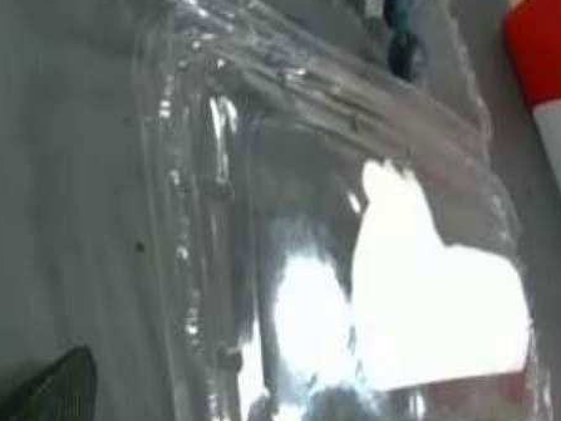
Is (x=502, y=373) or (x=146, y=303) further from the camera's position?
(x=502, y=373)

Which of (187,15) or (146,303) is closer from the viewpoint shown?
(146,303)

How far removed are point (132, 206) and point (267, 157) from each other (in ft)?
0.175

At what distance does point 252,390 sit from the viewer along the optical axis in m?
0.154

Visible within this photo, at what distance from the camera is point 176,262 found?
15.7 cm

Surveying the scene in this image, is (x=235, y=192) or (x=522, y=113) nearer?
(x=235, y=192)

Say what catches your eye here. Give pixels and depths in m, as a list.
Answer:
- lid [345,349]: 0.183 m

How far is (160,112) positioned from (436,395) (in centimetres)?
11.5

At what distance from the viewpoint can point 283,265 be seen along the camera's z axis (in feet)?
0.591

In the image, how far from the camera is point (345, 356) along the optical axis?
0.598 feet

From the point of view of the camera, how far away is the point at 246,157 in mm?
189

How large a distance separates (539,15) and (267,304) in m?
0.384

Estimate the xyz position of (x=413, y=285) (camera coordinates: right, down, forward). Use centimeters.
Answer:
(4.9, 2.1, 22.1)

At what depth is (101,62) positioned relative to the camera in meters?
0.172

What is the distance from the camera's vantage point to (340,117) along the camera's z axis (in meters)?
0.233

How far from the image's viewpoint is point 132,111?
17.0 cm

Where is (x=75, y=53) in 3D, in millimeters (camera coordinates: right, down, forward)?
(-54, -31, 167)

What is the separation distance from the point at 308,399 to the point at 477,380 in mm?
92
